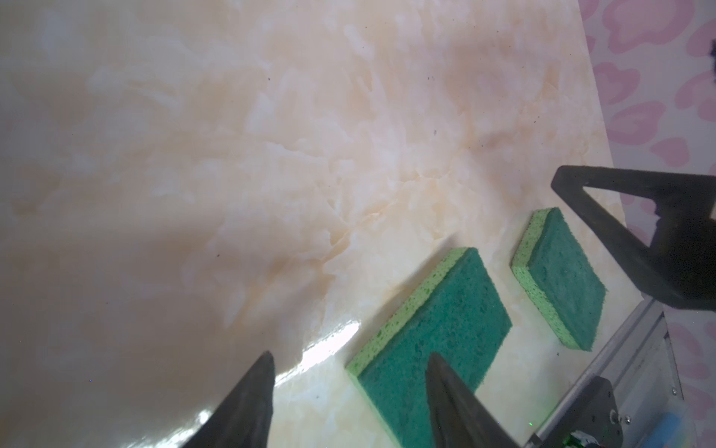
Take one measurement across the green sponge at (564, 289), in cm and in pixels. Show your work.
Actual size ≈ 12.5 cm
Endpoints: (528, 226), (594, 340)
Apparent size = √((594 - 528)² + (340 - 226)²) = 132 px
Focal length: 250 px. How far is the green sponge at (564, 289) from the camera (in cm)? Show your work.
Depth = focal length × actual size / apparent size = 250 × 12.5 / 132 = 23.7 cm
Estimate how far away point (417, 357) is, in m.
0.15
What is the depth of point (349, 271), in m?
0.15
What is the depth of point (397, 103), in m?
0.18
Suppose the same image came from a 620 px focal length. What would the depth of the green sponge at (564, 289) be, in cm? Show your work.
Depth = focal length × actual size / apparent size = 620 × 12.5 / 132 = 58.7 cm
